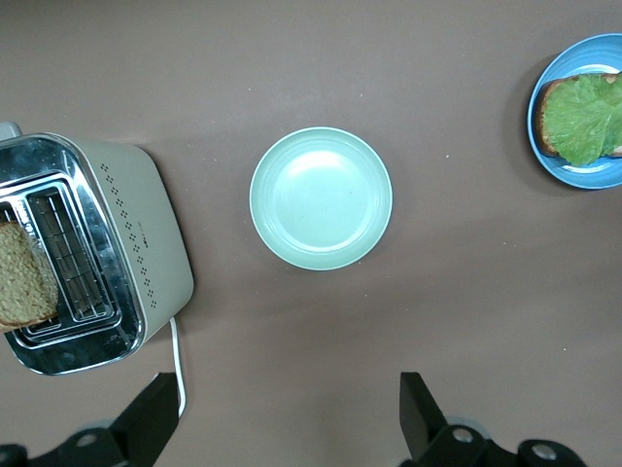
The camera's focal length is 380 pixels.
Q1. Roughly where is the toaster relative to the camera, in cm? Use x forward, y left, z up for the axes and give x, y, z.
A1. 37.2, 22.3, 3.8

Q2. How is the bread slice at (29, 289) positioned relative to the camera? Give its x, y, z in cm, where the axes are x forward, y left, z up.
A2. 38.8, 29.6, -5.4

